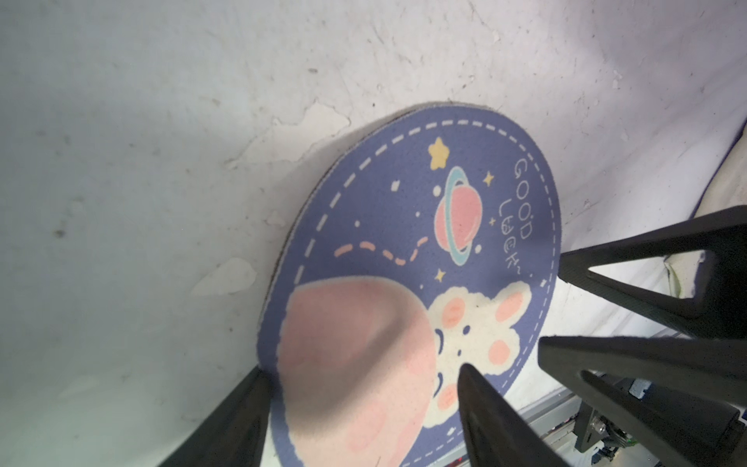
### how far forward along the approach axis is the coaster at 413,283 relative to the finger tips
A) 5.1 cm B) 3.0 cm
B) 3.0 cm

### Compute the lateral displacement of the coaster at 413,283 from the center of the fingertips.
Right 1.9 cm.

